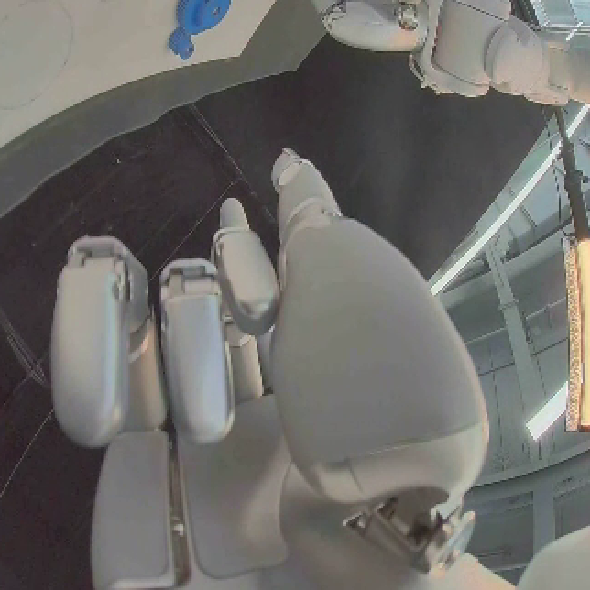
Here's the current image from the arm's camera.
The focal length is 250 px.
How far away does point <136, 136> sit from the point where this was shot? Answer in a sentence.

The z-distance from the camera to point <136, 136> is 0.591 m.

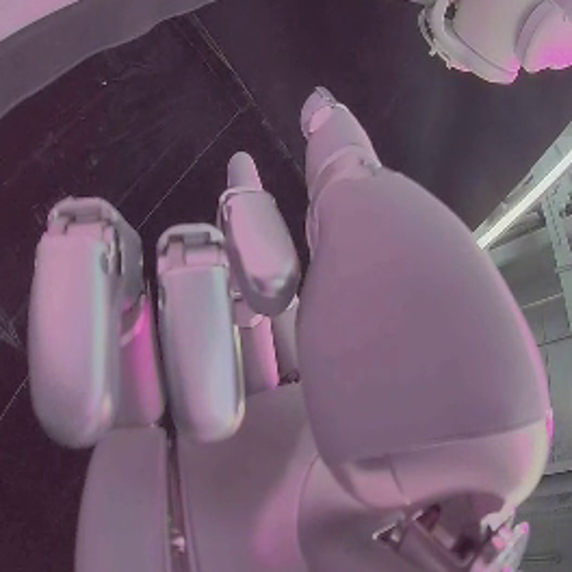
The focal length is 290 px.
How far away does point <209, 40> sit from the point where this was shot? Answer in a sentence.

The z-distance from the camera to point <209, 40> is 0.732 m.

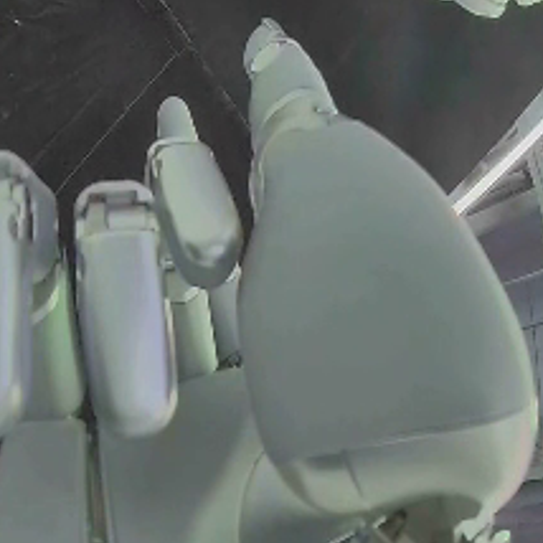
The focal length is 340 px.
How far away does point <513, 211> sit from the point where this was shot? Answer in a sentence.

The z-distance from the camera to point <513, 211> is 2.440 m.

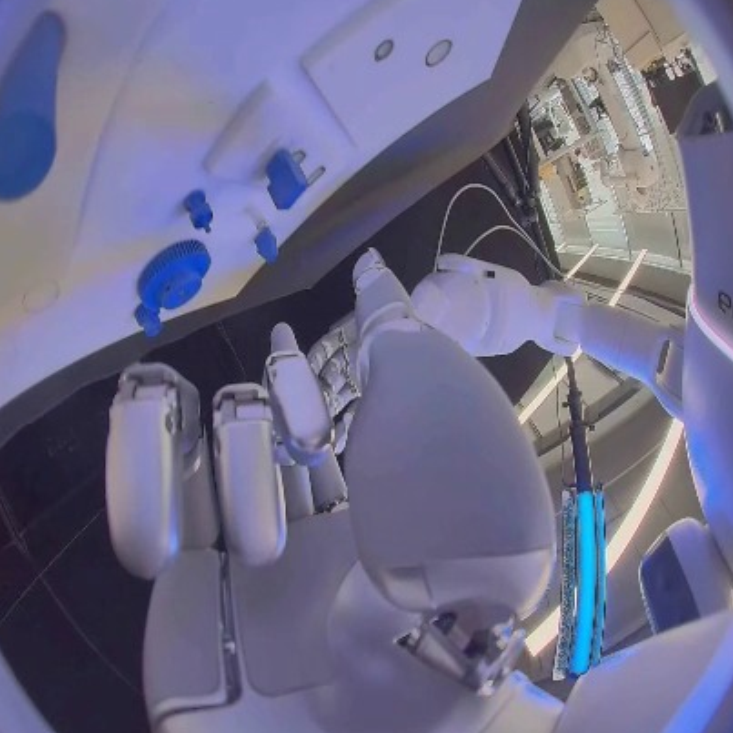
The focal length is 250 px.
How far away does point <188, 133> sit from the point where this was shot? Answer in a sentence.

The z-distance from the camera to point <188, 133> is 0.074 m.

